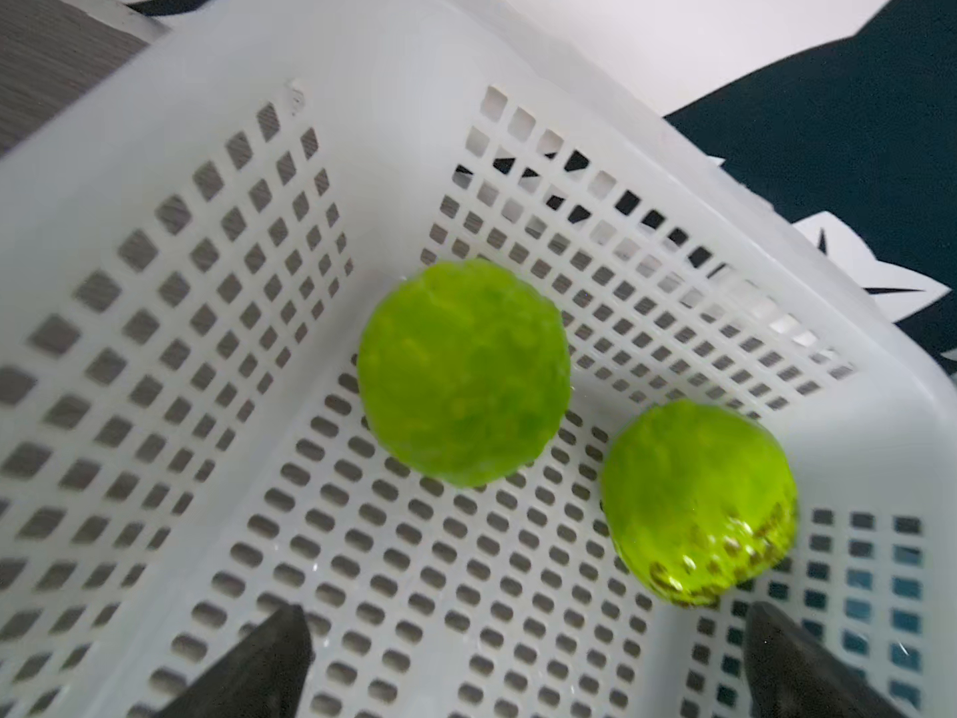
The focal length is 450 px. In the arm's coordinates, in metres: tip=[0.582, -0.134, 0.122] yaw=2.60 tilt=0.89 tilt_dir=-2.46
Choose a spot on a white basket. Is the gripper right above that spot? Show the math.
White basket: pixel (73, 339)
Going straight down, the gripper lands at: (425, 596)
Gap right in the picture ≈ -0.092 m
Gap up in the picture ≈ 0.052 m
Picture right, in the arm's axes = (cos(yaw), sin(yaw)) = (cos(2.60), sin(2.60)) = (-0.857, 0.516)
Picture up, in the arm's axes = (-sin(yaw), cos(yaw)) = (-0.516, -0.857)
Move = gap right × picture right + gap up × picture up = -0.092 × (-0.857, 0.516) + 0.052 × (-0.516, -0.857) = (0.052, -0.092) m
Goal = tip + move = (0.582, -0.134) + (0.052, -0.092) = (0.634, -0.226) m
Distance to move = √(0.052² + (-0.092)²) = 0.106 m
Lined up (within 0.02 m)? 0.106 ≥ 0.02, so no
